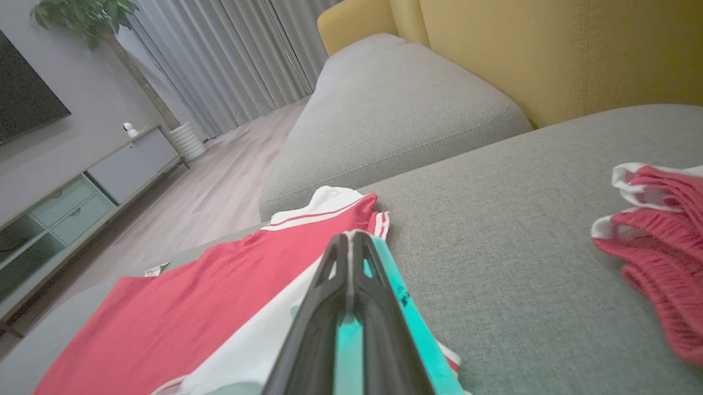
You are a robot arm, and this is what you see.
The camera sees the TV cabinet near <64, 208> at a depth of 172.8 cm.
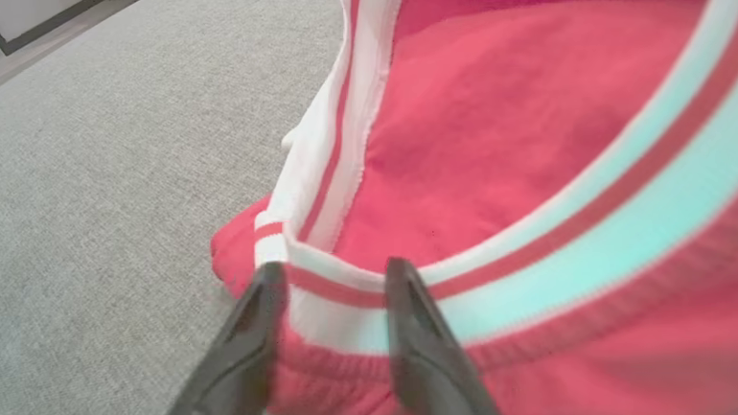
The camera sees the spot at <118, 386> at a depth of 13.8 cm.
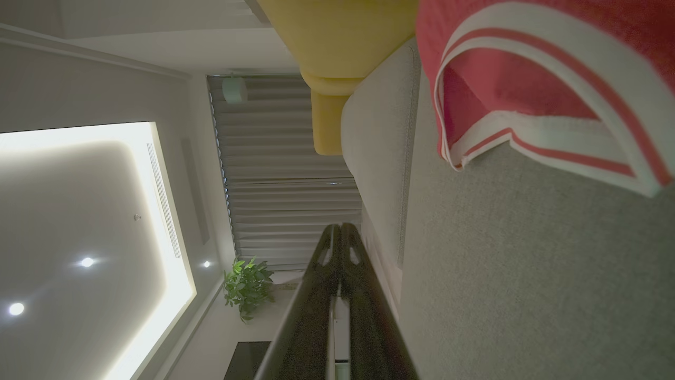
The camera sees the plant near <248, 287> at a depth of 346.6 cm.
